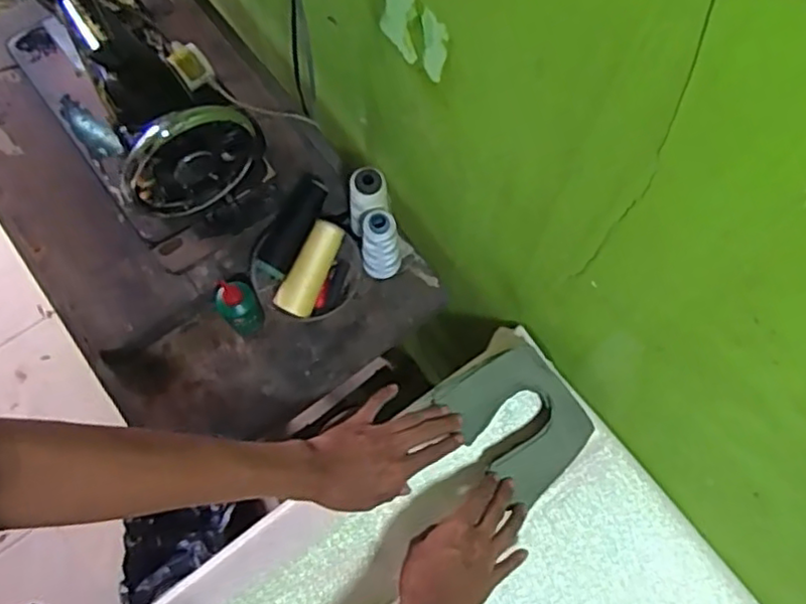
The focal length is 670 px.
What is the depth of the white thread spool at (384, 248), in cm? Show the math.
Edge pixels: (375, 209), (384, 279)
True size: about 8.3 cm
Size in pixels = sqrt((384 - 375)^2 + (279 - 209)^2) = 71 px
Distance from the camera = focal length * true size / size in pixels = 670 * 8.3 / 71 = 78.3 cm
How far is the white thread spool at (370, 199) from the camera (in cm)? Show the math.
Edge pixels: (357, 169), (360, 235)
True size: about 7.8 cm
Size in pixels = sqrt((360 - 357)^2 + (235 - 169)^2) = 66 px
Distance from the camera = focal length * true size / size in pixels = 670 * 7.8 / 66 = 79.2 cm
